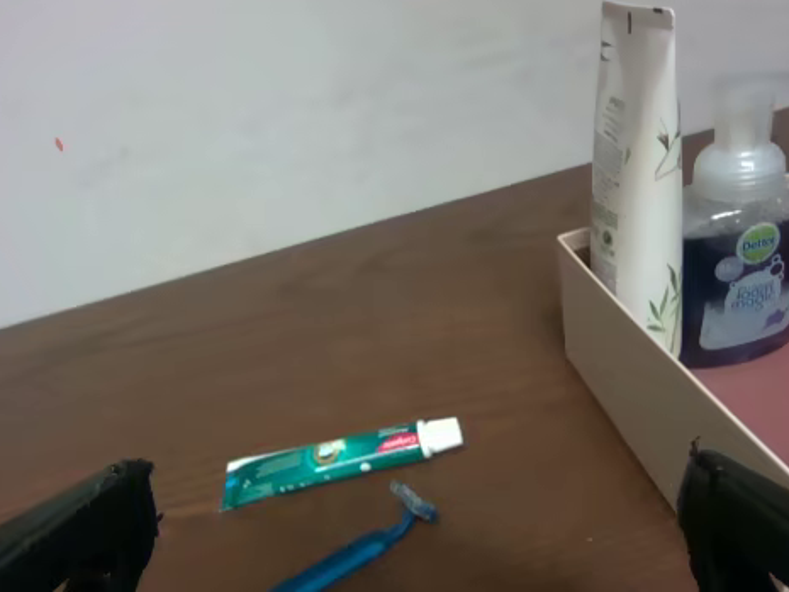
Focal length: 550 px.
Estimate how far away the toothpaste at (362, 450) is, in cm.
32.7
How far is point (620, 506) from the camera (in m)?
0.27
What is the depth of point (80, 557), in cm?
7.4
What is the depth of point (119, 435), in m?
0.40
